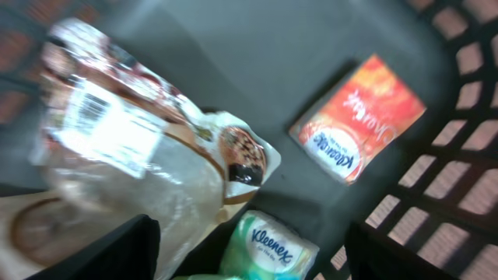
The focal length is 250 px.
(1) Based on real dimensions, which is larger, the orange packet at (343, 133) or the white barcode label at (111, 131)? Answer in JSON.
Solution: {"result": "orange packet"}
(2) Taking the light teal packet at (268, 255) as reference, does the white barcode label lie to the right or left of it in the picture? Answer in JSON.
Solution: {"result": "left"}
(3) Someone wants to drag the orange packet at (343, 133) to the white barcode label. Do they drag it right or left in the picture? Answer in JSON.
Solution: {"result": "left"}
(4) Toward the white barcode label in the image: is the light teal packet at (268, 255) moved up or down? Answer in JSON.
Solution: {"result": "up"}
